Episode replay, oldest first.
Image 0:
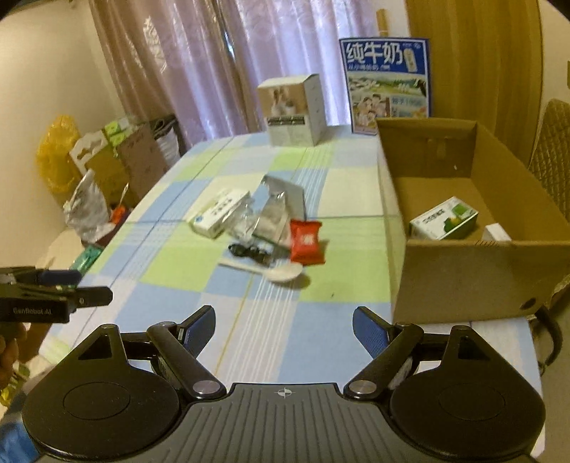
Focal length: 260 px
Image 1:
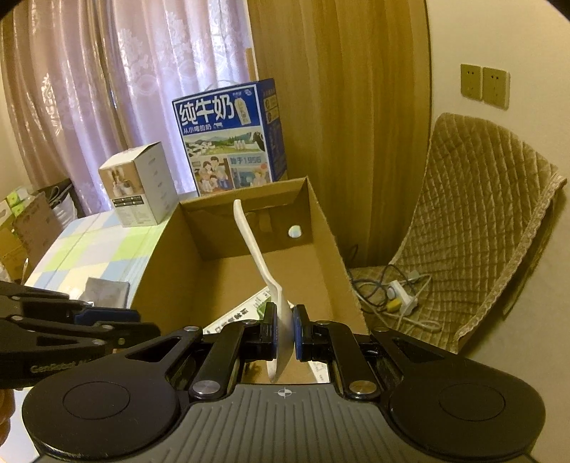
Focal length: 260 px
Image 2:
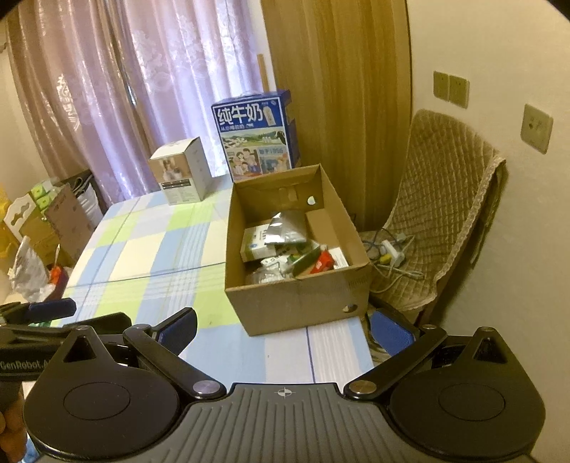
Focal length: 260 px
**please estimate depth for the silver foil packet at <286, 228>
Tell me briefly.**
Close to 53.3 centimeters.

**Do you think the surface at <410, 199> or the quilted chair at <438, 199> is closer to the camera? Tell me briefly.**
I'd say the quilted chair at <438, 199>.

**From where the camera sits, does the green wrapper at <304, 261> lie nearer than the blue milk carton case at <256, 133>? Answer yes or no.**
yes

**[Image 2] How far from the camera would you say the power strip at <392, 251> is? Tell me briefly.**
Roughly 89.4 centimeters.

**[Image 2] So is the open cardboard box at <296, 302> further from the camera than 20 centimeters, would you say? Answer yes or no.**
yes

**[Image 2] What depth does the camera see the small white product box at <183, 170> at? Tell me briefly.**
It's about 73.3 centimeters away.

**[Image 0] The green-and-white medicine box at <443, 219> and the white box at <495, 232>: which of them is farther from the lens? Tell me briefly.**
That would be the green-and-white medicine box.

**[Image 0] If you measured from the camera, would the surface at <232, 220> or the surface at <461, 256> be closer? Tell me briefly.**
The surface at <461, 256> is in front.

